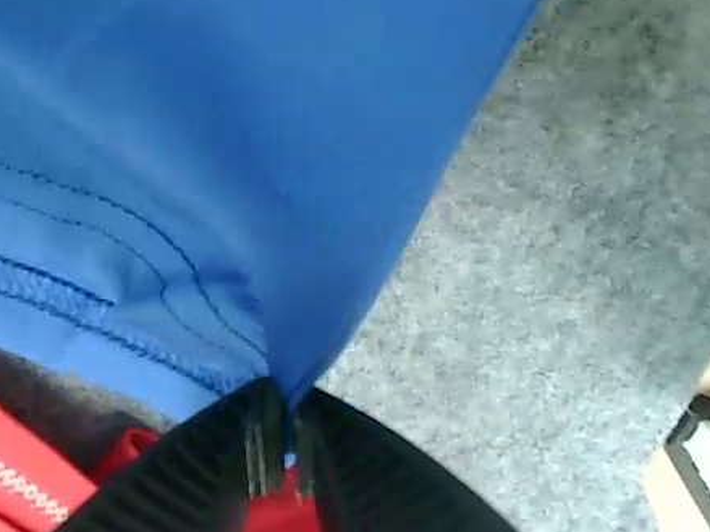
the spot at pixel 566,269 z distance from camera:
185 mm
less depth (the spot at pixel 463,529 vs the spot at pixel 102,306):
the spot at pixel 463,529
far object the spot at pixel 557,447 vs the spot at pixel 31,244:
the spot at pixel 557,447
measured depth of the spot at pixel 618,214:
182 mm
